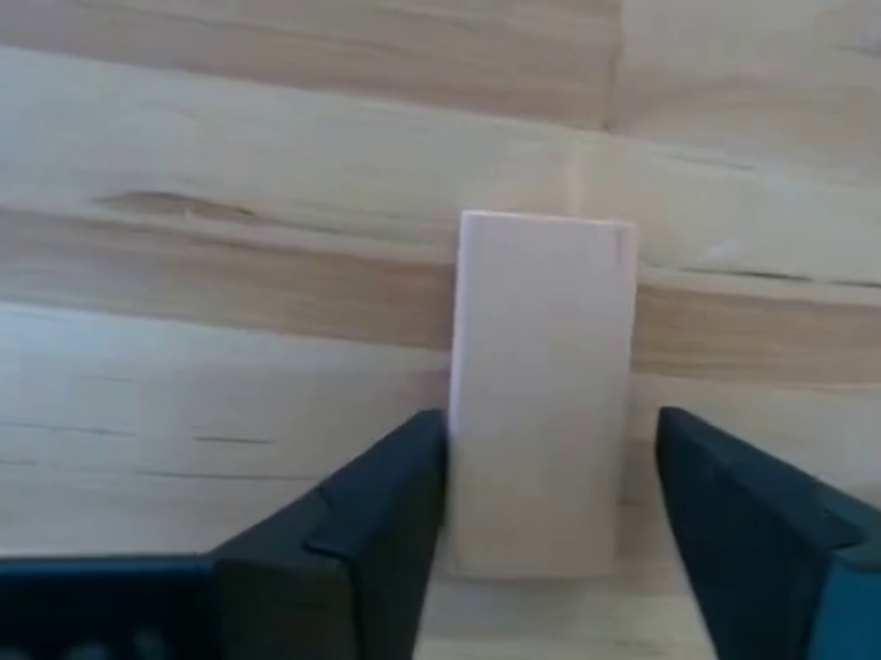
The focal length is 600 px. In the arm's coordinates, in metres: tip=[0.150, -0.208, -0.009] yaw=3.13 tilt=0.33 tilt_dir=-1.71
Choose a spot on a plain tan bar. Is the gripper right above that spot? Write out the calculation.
Plain tan bar: pixel (544, 349)
Where the gripper would land: (559, 432)
Gap right in the picture ≈ -0.003 m
Gap up in the picture ≈ 0.015 m
Picture right, in the arm's axes = (cos(yaw), sin(yaw)) = (cos(3.13), sin(3.13)) = (-1.000, 0.012)
Picture up, in the arm's axes = (-sin(yaw), cos(yaw)) = (-0.012, -1.000)
Move = gap right * picture right + gap up * picture up = -0.003 * (-1.000, 0.012) + 0.015 * (-0.012, -1.000) = (0.003, -0.015) m
Goal = tip + move = (0.150, -0.208) + (0.003, -0.015) = (0.153, -0.223) m
Length of the move = sqrt(0.003^2 + (-0.015)^2) = 0.015 m
Lined up (within 0.02 m)? 0.015 < 0.02, so yes
